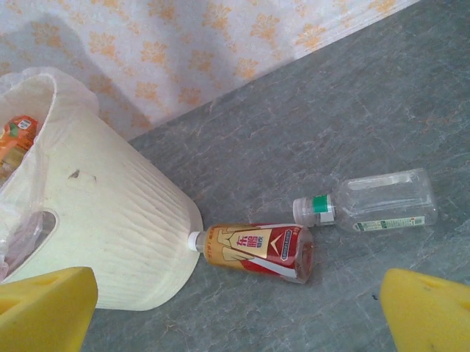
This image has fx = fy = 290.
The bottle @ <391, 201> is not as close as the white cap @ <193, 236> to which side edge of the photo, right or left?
Left

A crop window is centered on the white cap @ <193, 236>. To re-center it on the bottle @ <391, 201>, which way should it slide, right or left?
Right

